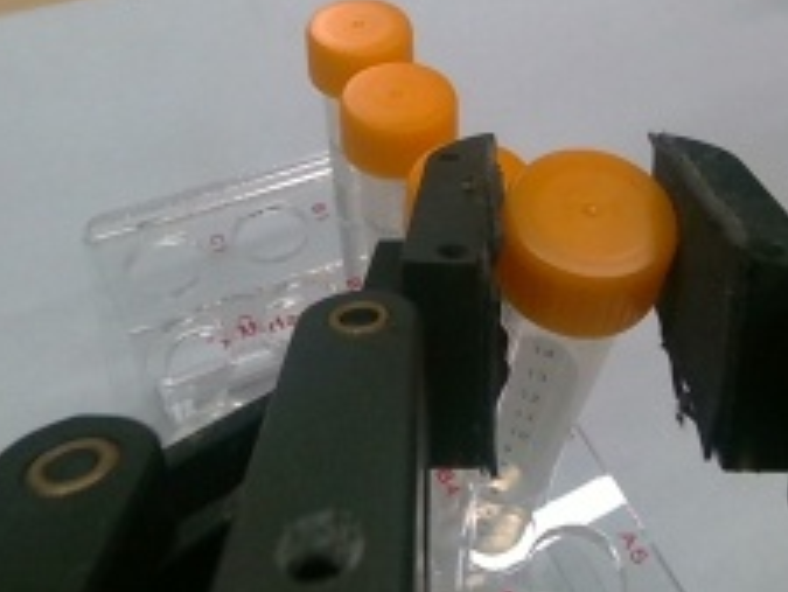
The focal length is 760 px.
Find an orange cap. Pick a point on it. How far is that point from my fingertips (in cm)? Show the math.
Where the fingertips would meet: at (563, 202), depth: about 11.2 cm
Orange cap: at (358, 33), depth: about 14.7 cm
Ahead = object depth - fingertip depth = 14.7 - 11.2 = 3.5 cm
Right of the fingertips: about -3.6 cm
Down from the fingertips: about -3.2 cm
Straight-line distance = sqrt(ahead^2 + right^2 + down^2) = sqrt(3.5^2 + (-3.6)^2 + (-3.2)^2) = 6.0 cm
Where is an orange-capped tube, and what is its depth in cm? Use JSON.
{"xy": [572, 303], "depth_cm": 9.0}
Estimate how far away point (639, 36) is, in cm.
36.4
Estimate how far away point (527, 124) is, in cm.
31.5
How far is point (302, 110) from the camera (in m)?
0.313
